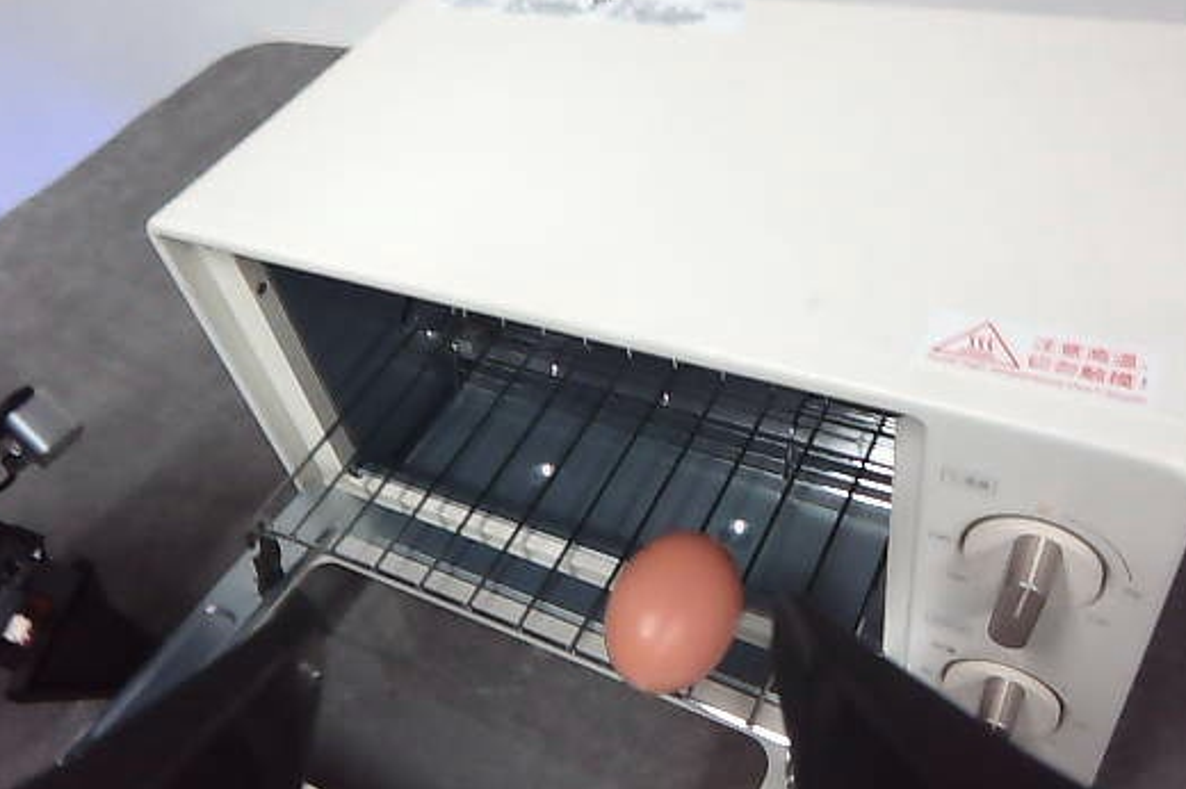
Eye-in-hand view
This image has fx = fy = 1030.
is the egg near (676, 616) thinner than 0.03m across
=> nope
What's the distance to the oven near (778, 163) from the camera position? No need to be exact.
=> 0.34m
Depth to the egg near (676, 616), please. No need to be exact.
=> 0.34m
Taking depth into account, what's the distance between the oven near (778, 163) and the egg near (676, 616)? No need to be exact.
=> 0.15m
